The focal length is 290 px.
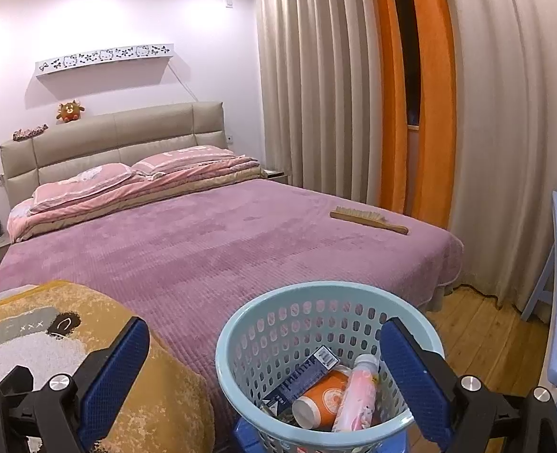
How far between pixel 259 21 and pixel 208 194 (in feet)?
6.254

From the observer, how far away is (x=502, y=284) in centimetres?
127.6

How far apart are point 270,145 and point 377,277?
2.183 meters

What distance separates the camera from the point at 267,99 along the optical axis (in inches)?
101.36

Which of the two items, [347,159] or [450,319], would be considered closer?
[450,319]

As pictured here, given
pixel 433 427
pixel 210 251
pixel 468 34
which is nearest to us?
pixel 433 427

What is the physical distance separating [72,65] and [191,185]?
4.675 feet

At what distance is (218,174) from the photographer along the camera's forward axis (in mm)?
1875

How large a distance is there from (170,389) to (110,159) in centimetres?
206.9

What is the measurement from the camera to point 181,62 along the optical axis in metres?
2.177

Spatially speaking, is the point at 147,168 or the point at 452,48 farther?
the point at 147,168

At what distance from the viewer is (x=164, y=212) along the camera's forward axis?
4.611ft

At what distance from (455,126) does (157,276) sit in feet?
5.351

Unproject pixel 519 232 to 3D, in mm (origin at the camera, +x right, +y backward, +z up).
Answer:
(1253, -1141, -9)

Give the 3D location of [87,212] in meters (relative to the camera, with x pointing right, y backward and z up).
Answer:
(-1.044, -1.365, 0.089)

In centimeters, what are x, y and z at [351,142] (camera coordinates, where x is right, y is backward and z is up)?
(52.6, -200.0, 60.4)

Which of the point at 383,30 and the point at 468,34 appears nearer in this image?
the point at 468,34

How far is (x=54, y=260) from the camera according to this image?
917 millimetres

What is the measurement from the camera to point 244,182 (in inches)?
77.39

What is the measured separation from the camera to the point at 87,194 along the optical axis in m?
1.396

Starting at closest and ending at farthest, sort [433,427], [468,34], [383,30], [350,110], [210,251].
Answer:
[433,427]
[210,251]
[468,34]
[383,30]
[350,110]

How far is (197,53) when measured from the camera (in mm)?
2237

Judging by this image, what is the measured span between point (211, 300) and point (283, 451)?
460mm
